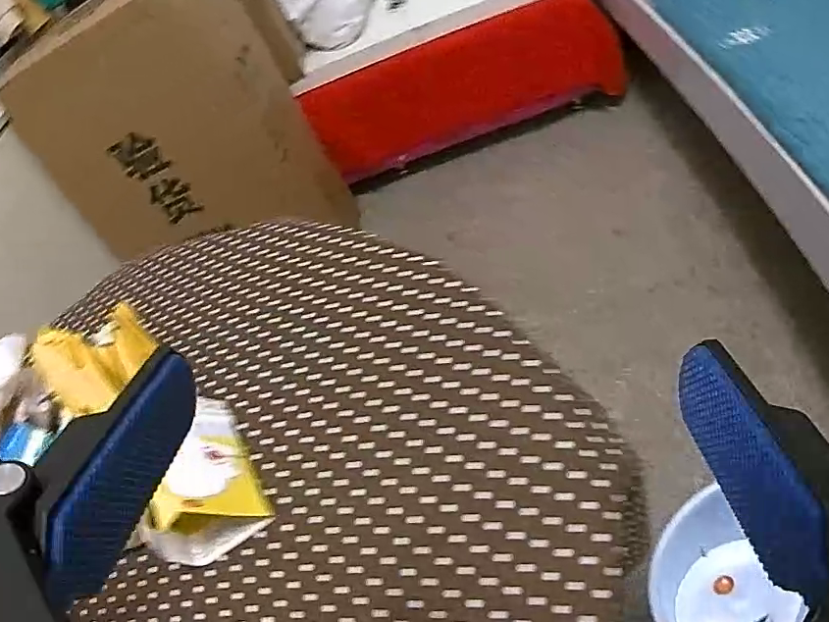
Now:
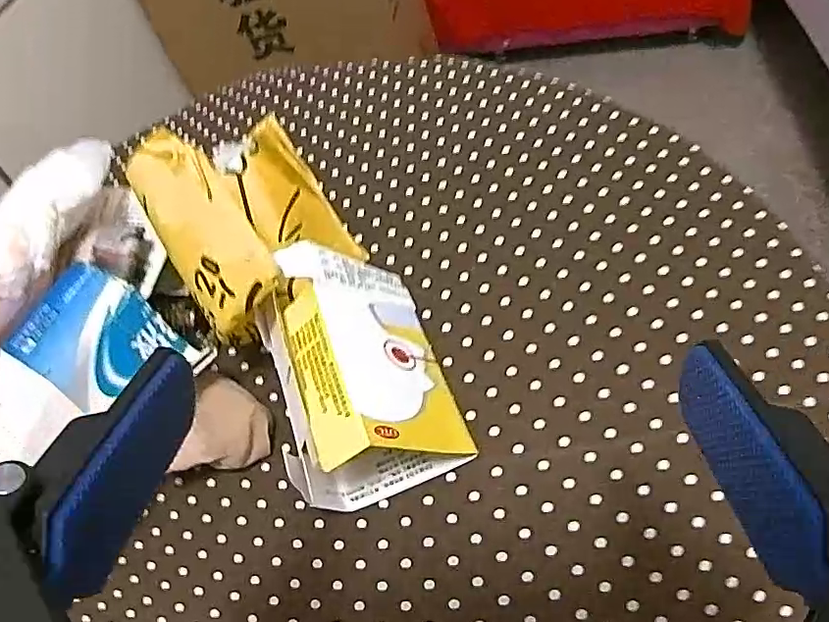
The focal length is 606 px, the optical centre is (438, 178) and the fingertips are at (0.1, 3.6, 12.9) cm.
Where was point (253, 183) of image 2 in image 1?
[122, 351]
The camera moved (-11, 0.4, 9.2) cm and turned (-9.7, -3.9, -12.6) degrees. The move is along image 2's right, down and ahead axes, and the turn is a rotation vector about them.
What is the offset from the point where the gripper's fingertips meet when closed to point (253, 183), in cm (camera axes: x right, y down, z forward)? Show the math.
Match in image 1: (122, 351)
Lens distortion: too large to triangulate
Depth by eye ≈ 26.2 cm
Right of the camera ≈ -8.3 cm
Down from the camera ≈ 0.2 cm
Offset = (right, down, depth) - fingertips = (-8.3, 0.2, 26.2) - (0.1, 3.6, 12.9) = (-8.4, -3.4, 13.3) cm
Is that point where the fingertips would close? no
